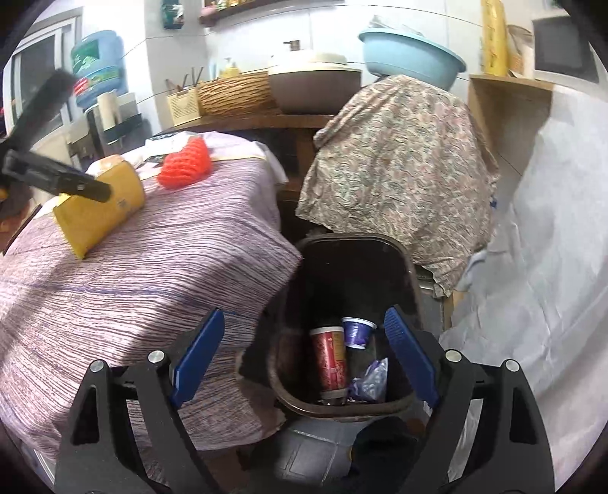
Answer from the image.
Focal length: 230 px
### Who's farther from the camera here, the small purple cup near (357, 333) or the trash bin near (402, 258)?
The small purple cup.

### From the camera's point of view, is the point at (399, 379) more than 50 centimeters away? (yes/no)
No.

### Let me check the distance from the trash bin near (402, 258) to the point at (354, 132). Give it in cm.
37.0 centimeters.

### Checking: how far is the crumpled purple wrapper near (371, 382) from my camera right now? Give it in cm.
36.1 centimeters.

